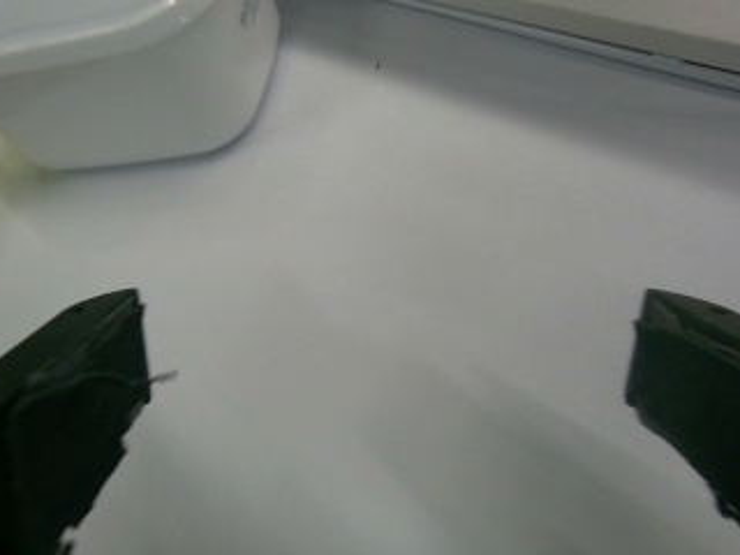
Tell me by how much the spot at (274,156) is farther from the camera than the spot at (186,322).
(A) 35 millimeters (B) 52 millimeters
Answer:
(A) 35 millimeters
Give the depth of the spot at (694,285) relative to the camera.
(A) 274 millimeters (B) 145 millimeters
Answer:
(B) 145 millimeters
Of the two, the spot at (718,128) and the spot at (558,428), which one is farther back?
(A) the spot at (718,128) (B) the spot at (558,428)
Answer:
(A) the spot at (718,128)
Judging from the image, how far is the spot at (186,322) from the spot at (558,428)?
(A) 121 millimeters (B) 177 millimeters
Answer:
(A) 121 millimeters
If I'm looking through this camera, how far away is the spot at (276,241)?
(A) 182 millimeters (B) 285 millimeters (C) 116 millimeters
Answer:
(A) 182 millimeters
